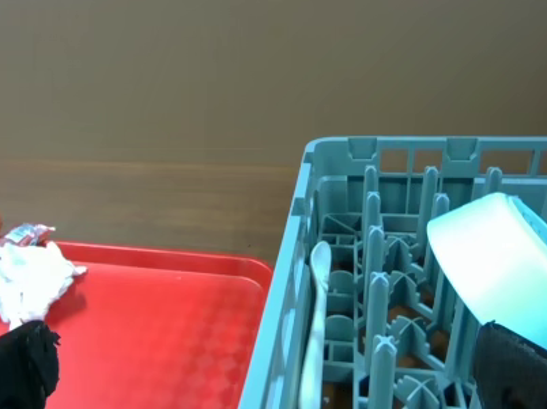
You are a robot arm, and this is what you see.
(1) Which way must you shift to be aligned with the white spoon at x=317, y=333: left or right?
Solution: right
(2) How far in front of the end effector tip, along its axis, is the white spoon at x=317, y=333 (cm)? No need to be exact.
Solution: 16 cm
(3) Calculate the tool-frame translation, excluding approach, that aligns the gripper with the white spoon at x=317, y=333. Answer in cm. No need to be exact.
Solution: 4 cm to the right, then 15 cm down
